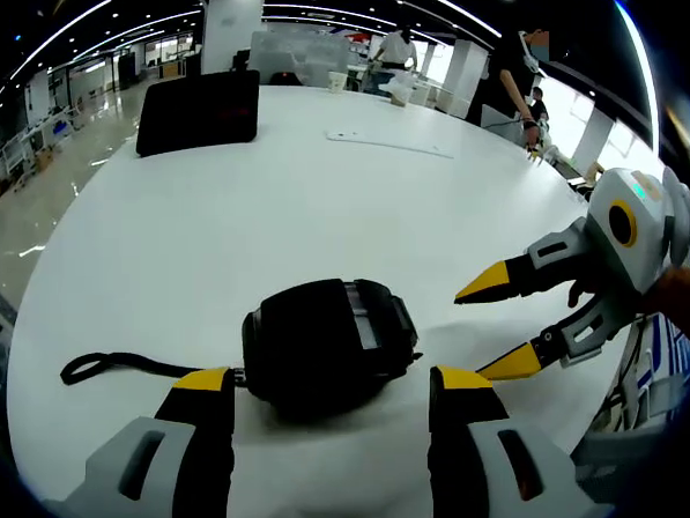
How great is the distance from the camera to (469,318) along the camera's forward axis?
207 mm

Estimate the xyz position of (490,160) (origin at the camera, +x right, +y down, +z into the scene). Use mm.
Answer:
(449, -301, 607)

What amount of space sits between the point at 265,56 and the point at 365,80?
2.191m

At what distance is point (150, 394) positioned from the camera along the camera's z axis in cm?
11.0

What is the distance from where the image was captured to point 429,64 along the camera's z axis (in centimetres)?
438.0

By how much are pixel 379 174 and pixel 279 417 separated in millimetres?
335

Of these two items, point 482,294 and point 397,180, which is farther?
point 397,180

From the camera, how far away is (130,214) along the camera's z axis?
20.6 centimetres

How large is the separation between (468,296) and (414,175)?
0.878 feet

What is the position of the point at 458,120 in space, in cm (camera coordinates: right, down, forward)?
(55.5, -66.7, 95.3)

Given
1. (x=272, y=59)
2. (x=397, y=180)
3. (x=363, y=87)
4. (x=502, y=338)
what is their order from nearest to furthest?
(x=502, y=338)
(x=397, y=180)
(x=272, y=59)
(x=363, y=87)

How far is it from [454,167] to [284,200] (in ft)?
1.263

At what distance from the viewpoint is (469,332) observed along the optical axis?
197mm

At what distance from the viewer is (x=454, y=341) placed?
189 millimetres

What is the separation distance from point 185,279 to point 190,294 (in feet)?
0.055

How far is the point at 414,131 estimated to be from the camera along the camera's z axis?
578mm

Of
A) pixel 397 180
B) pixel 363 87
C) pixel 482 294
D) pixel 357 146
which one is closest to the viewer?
pixel 482 294

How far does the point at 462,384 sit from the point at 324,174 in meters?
0.303

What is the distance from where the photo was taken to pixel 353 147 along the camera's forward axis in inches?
15.92

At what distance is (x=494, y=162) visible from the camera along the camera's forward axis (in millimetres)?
603

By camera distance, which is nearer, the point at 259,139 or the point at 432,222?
the point at 432,222

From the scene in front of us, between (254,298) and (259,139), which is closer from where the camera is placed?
(254,298)

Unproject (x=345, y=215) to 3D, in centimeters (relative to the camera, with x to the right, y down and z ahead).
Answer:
(0.0, -4.8, 26.7)
